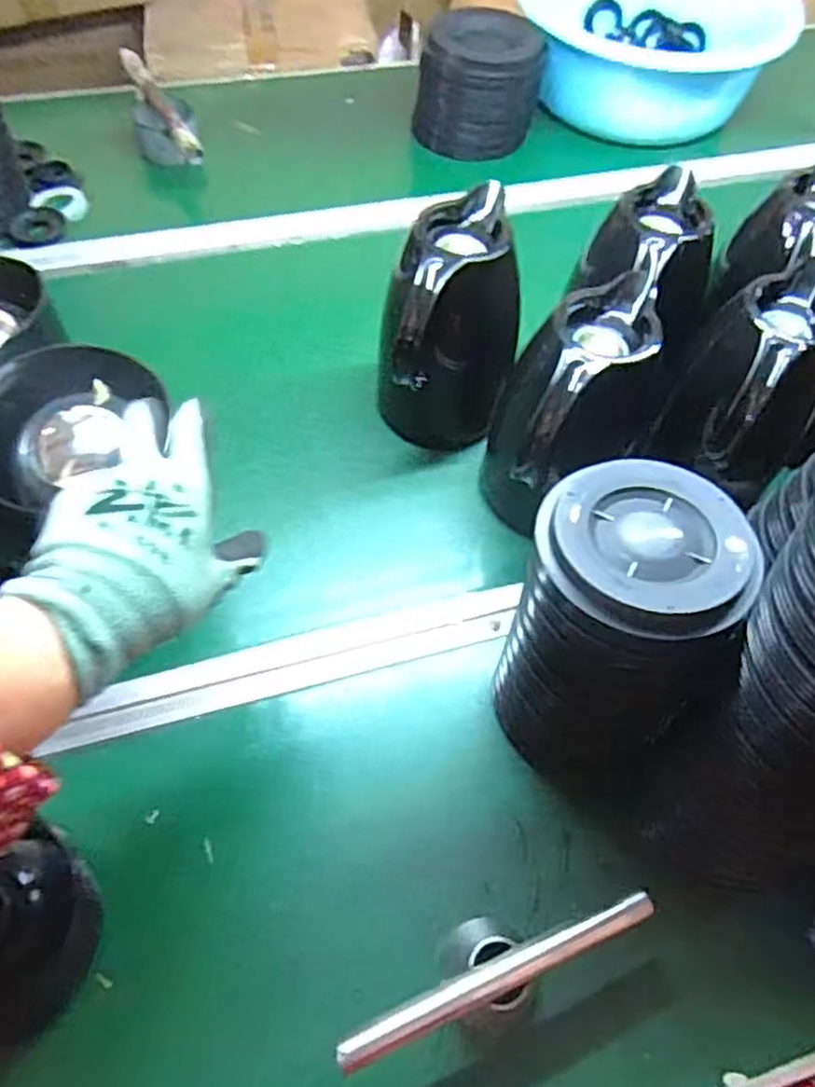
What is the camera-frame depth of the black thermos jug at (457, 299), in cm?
63.4
